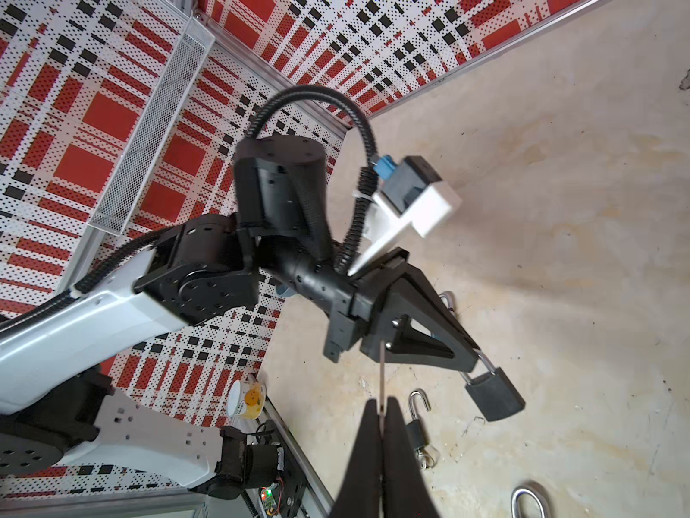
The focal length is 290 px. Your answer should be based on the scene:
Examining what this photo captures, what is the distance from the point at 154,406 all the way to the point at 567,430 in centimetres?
84.4

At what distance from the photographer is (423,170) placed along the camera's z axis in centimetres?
18.4

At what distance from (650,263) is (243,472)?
0.617 m

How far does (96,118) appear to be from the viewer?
0.658m

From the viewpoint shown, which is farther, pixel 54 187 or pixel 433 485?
pixel 54 187

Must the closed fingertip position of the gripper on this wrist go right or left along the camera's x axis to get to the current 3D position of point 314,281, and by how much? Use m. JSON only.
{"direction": "left", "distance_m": 0.033}

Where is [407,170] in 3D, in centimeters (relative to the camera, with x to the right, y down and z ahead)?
(4.2, -5.4, 18.6)

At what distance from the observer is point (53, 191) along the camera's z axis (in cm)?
63.8

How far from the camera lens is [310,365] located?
0.607m

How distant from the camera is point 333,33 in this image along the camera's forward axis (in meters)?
0.627

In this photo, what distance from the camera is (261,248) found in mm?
267

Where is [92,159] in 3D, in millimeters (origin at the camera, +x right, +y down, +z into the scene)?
(-519, -194, 661)

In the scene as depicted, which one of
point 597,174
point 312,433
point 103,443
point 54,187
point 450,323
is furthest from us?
point 54,187

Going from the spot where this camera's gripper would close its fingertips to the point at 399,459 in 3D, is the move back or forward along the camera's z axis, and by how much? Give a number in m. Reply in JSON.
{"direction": "back", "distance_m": 0.026}

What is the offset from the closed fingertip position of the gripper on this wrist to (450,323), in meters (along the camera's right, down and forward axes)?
(0.071, -0.003, 0.120)

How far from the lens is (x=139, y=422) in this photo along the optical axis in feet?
1.295

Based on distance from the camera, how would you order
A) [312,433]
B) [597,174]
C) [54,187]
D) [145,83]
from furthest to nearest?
[145,83], [54,187], [312,433], [597,174]

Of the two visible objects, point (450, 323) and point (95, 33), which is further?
point (95, 33)

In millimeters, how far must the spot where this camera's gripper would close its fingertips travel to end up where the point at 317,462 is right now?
481

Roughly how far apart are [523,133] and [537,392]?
304 millimetres

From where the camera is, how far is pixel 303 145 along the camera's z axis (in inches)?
8.91

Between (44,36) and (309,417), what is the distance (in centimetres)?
83.5

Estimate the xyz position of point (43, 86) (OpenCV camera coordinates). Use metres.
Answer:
(-0.568, -0.309, 0.616)

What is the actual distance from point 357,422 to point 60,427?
13.05 inches

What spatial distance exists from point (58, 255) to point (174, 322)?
0.583m

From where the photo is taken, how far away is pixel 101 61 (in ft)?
2.132

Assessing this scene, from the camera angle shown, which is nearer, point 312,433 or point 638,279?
point 638,279
